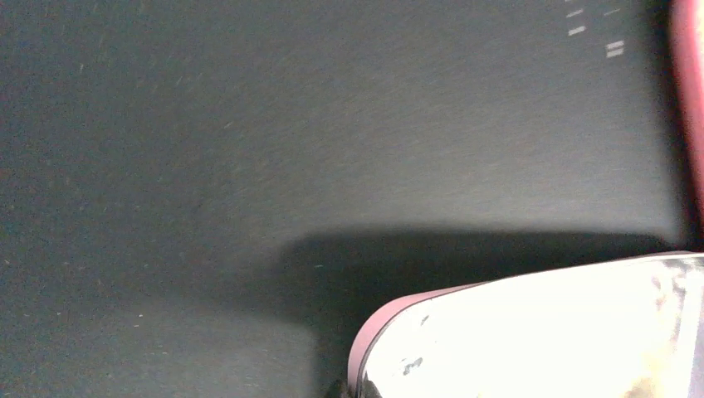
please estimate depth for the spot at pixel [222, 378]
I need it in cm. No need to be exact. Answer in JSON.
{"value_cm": 13}
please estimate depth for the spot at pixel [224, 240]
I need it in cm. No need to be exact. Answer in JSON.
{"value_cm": 12}
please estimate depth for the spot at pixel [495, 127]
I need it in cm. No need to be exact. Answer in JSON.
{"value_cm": 14}
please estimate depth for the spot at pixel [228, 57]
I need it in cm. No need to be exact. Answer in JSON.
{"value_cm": 11}
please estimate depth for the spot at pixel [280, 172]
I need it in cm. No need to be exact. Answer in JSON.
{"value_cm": 12}
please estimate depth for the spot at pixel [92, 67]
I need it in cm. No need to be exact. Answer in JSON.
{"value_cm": 11}
